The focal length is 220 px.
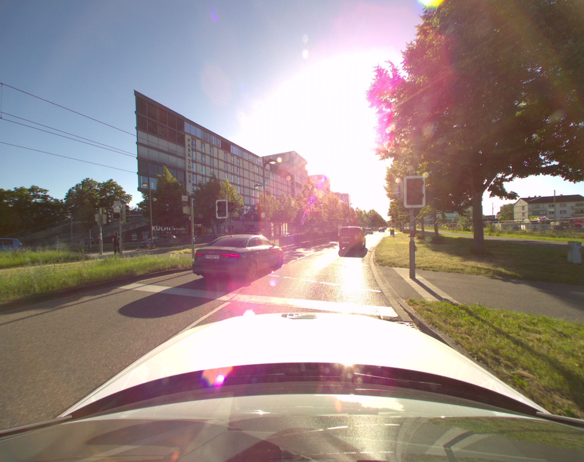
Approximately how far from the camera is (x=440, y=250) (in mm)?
13726

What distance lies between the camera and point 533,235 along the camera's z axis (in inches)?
947

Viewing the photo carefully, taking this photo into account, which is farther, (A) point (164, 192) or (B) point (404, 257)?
(A) point (164, 192)

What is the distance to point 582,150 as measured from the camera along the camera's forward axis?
7.39 metres

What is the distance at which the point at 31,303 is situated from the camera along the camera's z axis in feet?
14.8

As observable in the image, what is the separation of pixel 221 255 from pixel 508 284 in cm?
766

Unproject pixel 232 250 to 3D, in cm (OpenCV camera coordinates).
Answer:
(-177, 56, 606)

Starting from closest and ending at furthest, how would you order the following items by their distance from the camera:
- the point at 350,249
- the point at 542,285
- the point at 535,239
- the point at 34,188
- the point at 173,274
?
the point at 542,285 → the point at 173,274 → the point at 350,249 → the point at 535,239 → the point at 34,188

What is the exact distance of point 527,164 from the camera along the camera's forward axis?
9.83 metres

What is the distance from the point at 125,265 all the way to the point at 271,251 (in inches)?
185

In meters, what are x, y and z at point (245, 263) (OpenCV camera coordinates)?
(-1.52, 1.00, 6.61)

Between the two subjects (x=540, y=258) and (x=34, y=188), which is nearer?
(x=540, y=258)

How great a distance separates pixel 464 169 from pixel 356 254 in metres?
6.88

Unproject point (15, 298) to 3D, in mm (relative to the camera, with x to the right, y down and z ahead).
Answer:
(-5624, 1355, 4380)

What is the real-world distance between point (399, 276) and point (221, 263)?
18.5 ft

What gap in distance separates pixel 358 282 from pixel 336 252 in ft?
29.0

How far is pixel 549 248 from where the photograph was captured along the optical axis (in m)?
13.4

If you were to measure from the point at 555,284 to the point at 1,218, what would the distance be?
7514 centimetres

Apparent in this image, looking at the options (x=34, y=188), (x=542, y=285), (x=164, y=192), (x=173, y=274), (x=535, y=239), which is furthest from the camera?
(x=34, y=188)

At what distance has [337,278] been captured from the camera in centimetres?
699

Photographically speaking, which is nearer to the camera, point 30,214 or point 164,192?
point 164,192

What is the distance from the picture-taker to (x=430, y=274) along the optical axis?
7.44 m

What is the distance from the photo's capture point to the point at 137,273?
6.83m
